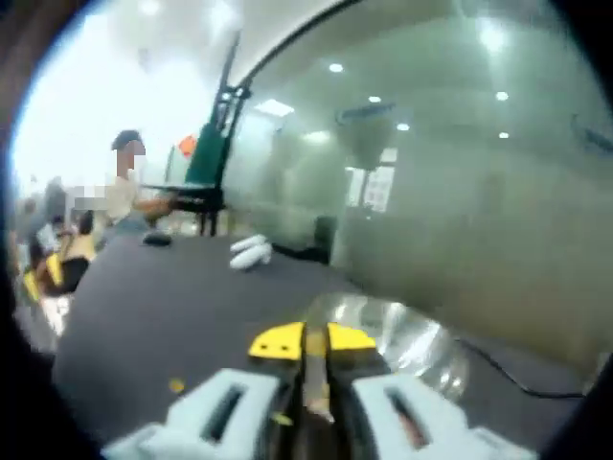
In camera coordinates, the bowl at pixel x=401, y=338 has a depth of 20.9 cm.
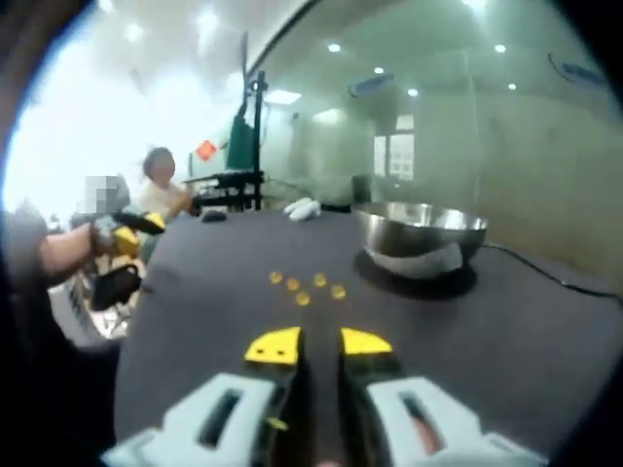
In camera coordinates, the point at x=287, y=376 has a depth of 6.1 cm.
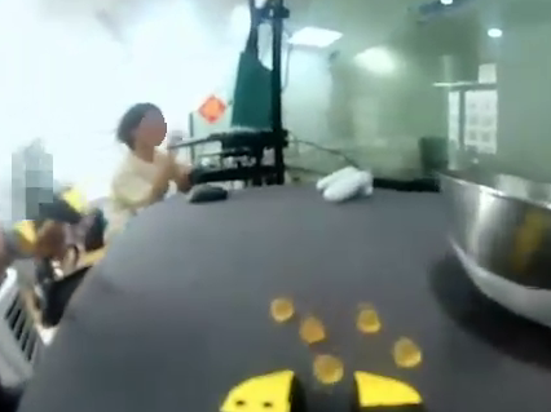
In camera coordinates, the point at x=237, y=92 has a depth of 78.1 cm.
